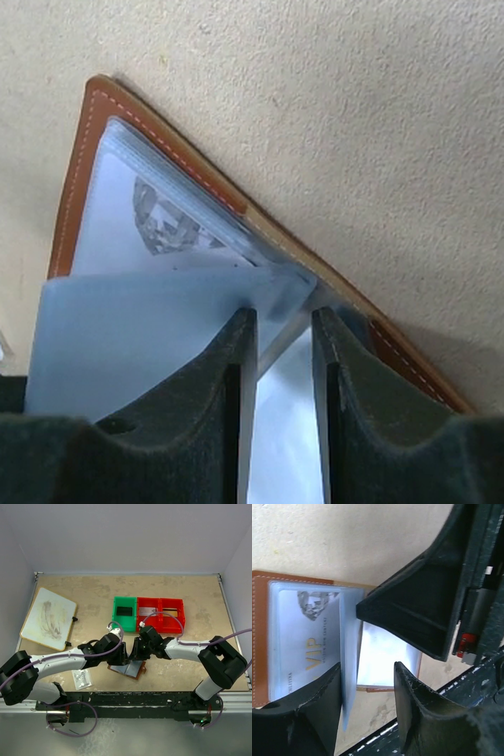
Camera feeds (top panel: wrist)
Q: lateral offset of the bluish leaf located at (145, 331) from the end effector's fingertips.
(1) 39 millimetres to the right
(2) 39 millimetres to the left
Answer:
(2) 39 millimetres to the left
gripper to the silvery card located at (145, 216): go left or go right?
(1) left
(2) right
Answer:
(1) left
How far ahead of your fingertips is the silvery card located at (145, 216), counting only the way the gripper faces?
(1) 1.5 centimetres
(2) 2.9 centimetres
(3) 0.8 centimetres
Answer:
(2) 2.9 centimetres
